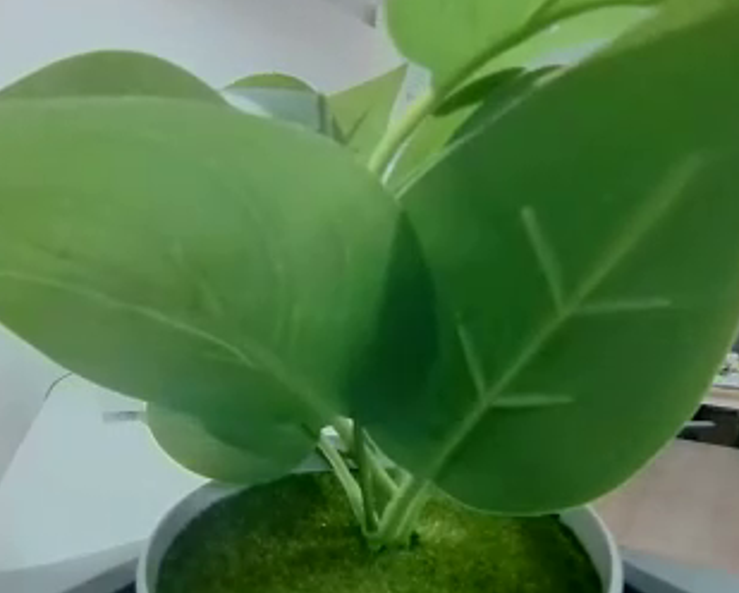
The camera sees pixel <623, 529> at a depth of 0.26 m.
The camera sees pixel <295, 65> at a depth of 1.67 m.
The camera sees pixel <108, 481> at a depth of 0.28 m.
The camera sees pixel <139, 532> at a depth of 0.21 m.
